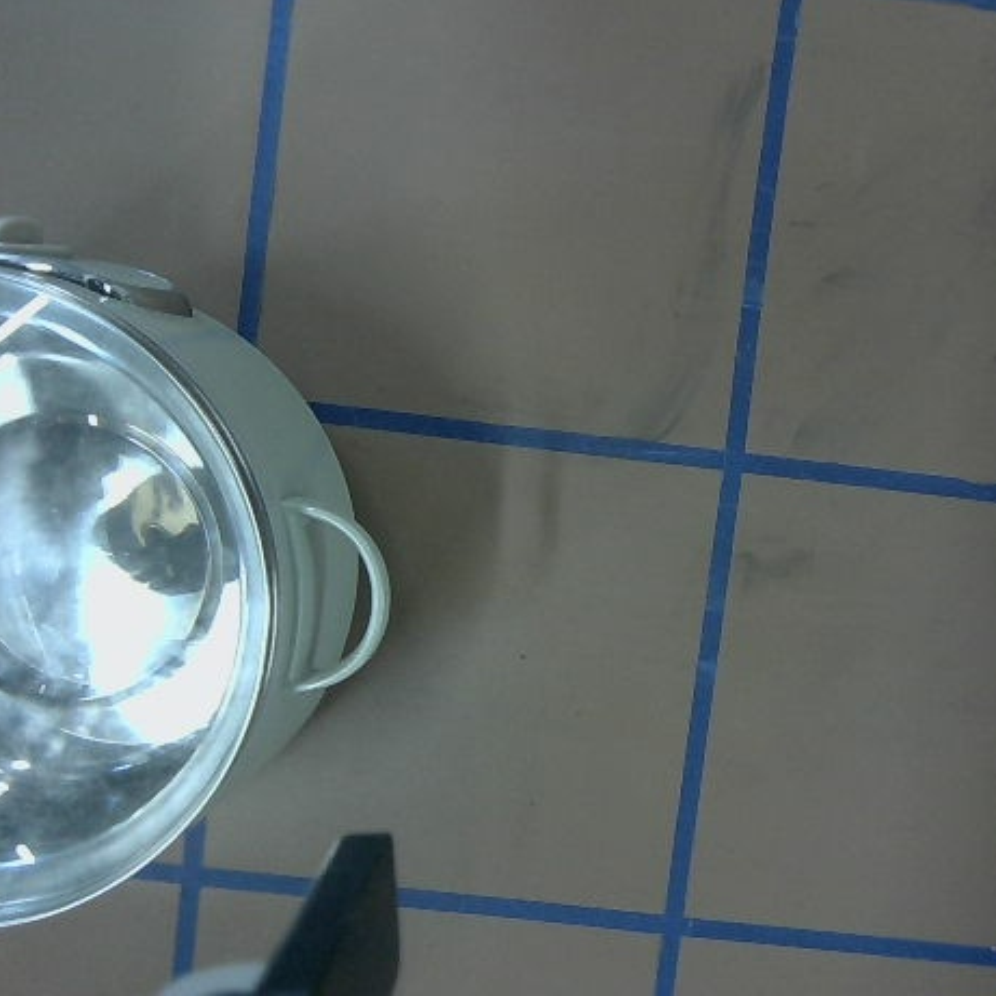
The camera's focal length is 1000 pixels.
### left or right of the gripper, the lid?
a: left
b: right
a

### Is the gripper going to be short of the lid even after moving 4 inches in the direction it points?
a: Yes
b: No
a

